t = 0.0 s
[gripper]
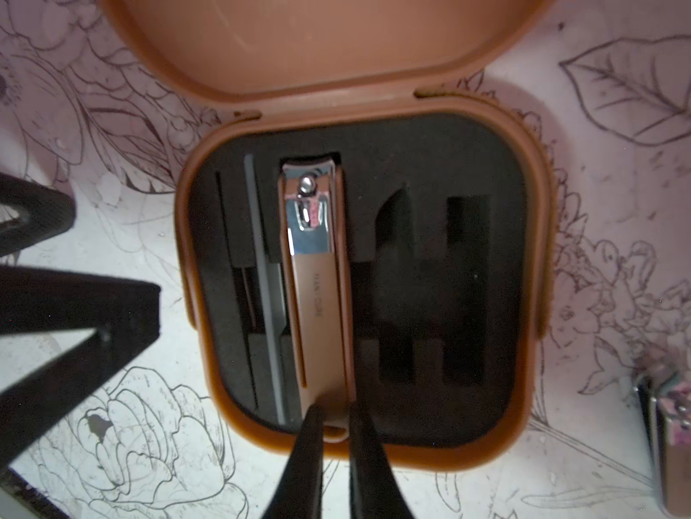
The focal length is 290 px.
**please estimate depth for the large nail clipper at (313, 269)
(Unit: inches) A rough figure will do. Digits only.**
3

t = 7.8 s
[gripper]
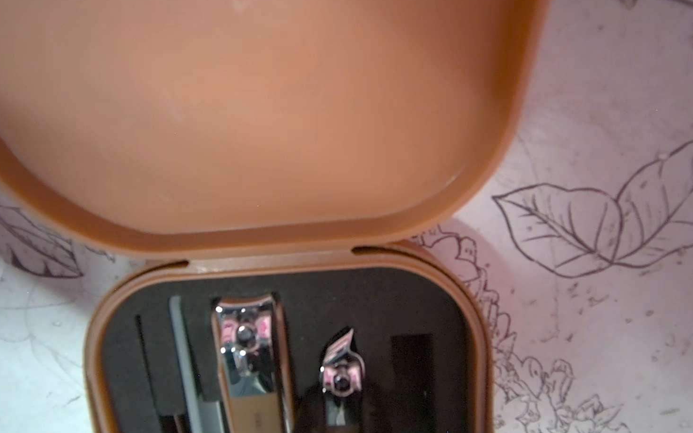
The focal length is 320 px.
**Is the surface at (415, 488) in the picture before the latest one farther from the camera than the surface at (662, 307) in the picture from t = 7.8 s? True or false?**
true

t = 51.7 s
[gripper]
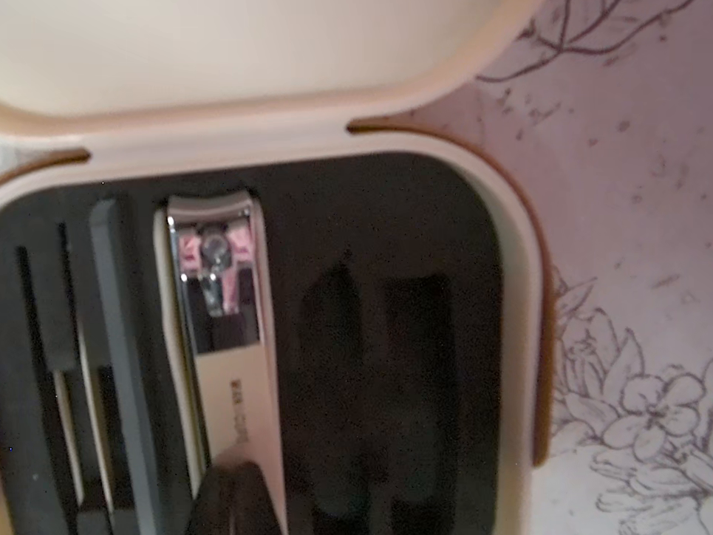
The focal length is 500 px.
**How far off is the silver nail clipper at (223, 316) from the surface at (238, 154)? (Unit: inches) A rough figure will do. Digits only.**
1

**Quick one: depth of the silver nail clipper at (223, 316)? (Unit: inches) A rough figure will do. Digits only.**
3

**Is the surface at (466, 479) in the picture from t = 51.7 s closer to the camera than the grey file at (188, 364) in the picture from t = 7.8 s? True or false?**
false

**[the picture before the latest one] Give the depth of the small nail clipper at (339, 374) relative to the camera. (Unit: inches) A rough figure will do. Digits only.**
3

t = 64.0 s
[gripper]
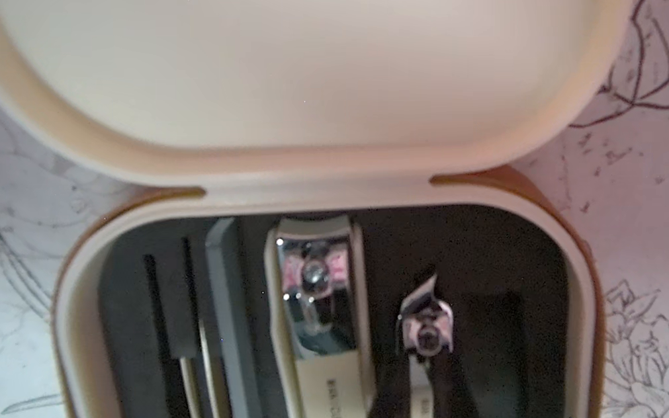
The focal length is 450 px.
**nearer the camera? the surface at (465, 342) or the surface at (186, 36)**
surface at (186, 36)

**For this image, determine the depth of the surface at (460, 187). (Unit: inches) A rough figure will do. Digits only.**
3

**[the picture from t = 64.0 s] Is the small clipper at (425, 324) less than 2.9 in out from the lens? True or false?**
false

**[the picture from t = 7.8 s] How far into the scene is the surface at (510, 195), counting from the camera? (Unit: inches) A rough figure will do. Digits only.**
4

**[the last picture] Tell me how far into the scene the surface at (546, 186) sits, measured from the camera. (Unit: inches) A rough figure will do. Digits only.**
4

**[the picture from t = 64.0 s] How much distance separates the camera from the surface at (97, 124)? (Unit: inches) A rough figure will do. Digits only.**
3

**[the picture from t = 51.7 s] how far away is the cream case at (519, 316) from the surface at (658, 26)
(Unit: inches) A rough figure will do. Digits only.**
2

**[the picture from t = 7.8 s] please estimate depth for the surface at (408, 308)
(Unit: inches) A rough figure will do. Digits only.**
3

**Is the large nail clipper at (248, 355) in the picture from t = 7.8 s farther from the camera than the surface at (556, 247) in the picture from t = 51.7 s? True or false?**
false

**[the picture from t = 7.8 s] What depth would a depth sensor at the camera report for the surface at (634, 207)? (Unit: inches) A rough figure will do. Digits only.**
4

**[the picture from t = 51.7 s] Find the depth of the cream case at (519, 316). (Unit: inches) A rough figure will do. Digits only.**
4

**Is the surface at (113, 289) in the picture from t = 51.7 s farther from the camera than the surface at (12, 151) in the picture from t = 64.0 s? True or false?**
false

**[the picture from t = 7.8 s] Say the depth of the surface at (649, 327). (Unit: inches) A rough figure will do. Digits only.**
4

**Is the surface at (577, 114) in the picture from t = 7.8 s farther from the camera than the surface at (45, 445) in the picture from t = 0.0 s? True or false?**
false

